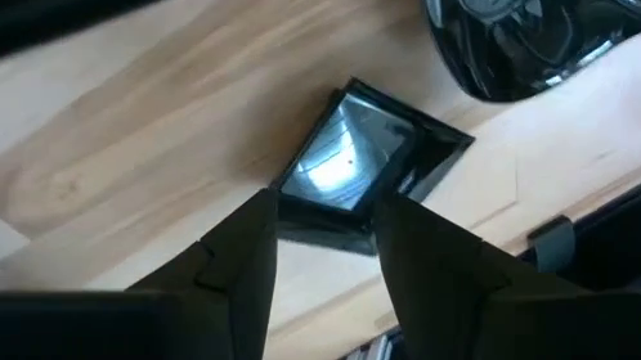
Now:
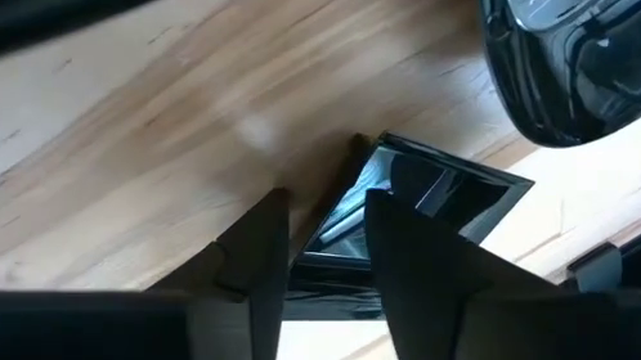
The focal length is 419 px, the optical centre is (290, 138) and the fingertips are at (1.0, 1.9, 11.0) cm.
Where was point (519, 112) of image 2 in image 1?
[459, 74]
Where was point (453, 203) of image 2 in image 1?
[412, 159]
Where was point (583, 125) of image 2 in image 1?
[510, 85]
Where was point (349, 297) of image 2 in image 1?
[333, 234]
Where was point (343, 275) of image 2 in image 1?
[324, 214]
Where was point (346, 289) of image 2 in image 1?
[329, 227]
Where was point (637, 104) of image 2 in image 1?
[553, 69]
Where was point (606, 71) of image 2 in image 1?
[532, 41]
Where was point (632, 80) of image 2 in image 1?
[551, 51]
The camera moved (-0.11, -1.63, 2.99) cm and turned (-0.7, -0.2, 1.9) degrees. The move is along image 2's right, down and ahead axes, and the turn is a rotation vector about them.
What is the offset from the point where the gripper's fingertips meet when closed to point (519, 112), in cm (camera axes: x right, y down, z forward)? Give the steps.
Match in image 1: (459, 74)
Lens distortion: small
With the camera's turn undone = (459, 74) rotated by (0.7, 0.2, -1.9) degrees = (459, 63)
Parallax in x = 459 − 519 = -60 px
Pixels from centre = 459 − 290 = 169 px
Depth = (focal length × move right − pixels from centre × move ahead) ÷ parallax = (419 × (-0.11) − 169 × 2.99) ÷ (-60) = (-46.09 − 505.31) ÷ (-60) = -551.4 ÷ (-60) = 9.2 cm
Right of the camera = (x − centre x) × depth ÷ focal length = (519 − 290) × 9.2 ÷ 419 = 5.0 cm
Down from the camera = (y − centre y) × depth ÷ focal length = (112 − 138) × 9.2 ÷ 419 = -0.6 cm
From the fingertips = (right, down, depth) − fingertips = (5.0, -0.6, 9.2) − (1.0, 1.9, 11.0) = (4.0, -2.5, -1.8) cm
Is that point where the fingertips would close? no
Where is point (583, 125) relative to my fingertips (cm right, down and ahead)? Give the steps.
Match in image 1: (510, 85)
Lens distortion: small
With the camera's turn undone = (510, 85) rotated by (0.7, 0.2, -1.9) degrees = (510, 72)
Parallax in x = 510 − 583 = -73 px
Pixels from centre = 510 − 290 = 220 px
Depth = (focal length × move right − pixels from centre × move ahead) ÷ parallax = (419 × (-0.11) − 220 × 2.99) ÷ (-73) = (-46.09 − 657.8) ÷ (-73) = -703.89 ÷ (-73) = 9.6 cm
Right of the camera = (x − centre x) × depth ÷ focal length = (583 − 290) × 9.6 ÷ 419 = 6.7 cm
Down from the camera = (y − centre y) × depth ÷ focal length = (125 − 138) × 9.6 ÷ 419 = -0.3 cm
From the fingertips = (right, down, depth) − fingertips = (6.7, -0.3, 9.6) − (1.0, 1.9, 11.0) = (5.7, -2.2, -1.4) cm
Is that point where the fingertips would close? no
